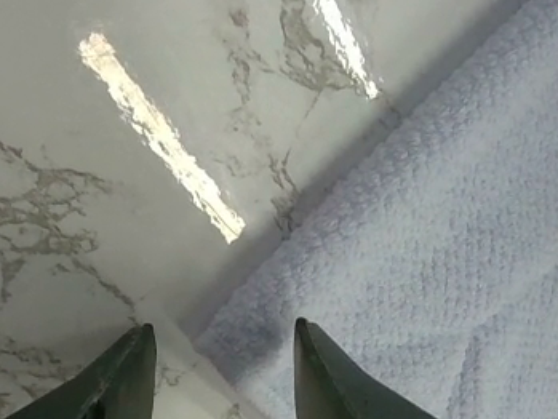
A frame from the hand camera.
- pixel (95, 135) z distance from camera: 13.1 centimetres
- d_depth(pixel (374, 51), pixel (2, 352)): 4.1 centimetres
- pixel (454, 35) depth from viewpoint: 18.5 centimetres
